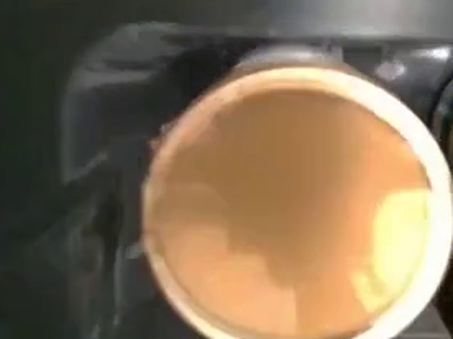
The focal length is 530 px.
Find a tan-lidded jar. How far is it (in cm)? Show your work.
Pixel: (291, 215)
Edges: (189, 107), (407, 324)
Apparent size = sqrt((407 - 189)^2 + (324 - 107)^2) = 308 px
Actual size: about 5.6 cm
Depth = focal length * actual size / apparent size = 530 * 5.6 / 308 = 9.6 cm
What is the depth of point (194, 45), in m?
0.21
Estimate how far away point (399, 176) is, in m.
0.09
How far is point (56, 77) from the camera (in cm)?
21.2
